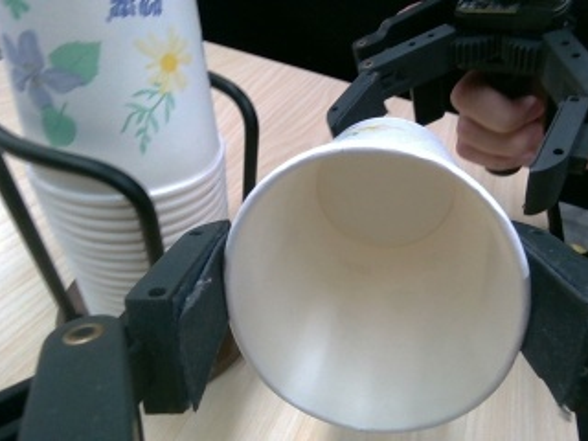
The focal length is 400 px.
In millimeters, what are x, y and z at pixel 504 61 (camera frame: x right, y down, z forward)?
(101, -76, 183)

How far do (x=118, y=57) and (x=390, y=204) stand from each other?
0.099 meters

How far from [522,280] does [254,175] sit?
0.459 ft

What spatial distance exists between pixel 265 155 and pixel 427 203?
0.840ft

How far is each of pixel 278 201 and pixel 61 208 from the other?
9.0 cm

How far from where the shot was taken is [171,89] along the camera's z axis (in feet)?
0.425

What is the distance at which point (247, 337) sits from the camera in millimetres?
89

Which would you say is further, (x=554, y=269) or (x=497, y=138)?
(x=497, y=138)

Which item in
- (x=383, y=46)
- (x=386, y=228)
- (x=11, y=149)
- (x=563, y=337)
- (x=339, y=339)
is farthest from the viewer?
(x=383, y=46)

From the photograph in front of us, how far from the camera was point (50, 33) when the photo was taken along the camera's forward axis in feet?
0.366

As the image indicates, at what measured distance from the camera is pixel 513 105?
0.661 feet

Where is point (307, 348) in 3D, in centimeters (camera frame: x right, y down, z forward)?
(0.4, 3.1, 9.8)

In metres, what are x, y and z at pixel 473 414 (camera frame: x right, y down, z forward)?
(0.096, 0.104, 0.205)

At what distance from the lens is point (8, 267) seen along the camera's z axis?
250 millimetres

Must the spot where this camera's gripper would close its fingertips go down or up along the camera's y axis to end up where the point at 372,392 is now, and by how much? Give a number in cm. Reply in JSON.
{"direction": "down", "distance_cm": 3.2}

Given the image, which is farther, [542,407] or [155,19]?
[542,407]

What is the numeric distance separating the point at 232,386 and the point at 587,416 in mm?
171

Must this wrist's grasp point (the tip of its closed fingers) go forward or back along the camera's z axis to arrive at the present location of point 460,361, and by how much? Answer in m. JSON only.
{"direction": "back", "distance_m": 0.026}

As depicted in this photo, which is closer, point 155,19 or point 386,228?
point 155,19

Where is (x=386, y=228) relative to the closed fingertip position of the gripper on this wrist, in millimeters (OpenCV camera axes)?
(18, -4, 39)

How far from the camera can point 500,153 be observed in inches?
8.73

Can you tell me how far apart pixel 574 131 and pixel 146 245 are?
15.1 cm

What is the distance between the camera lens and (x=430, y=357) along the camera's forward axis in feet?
0.304

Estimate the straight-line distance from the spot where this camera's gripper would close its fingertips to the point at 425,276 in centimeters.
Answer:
2.8

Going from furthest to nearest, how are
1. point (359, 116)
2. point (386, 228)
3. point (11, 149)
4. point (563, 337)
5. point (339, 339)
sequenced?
point (359, 116)
point (386, 228)
point (11, 149)
point (339, 339)
point (563, 337)

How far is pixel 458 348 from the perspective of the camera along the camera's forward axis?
89 millimetres

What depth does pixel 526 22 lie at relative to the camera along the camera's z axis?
6.70 inches
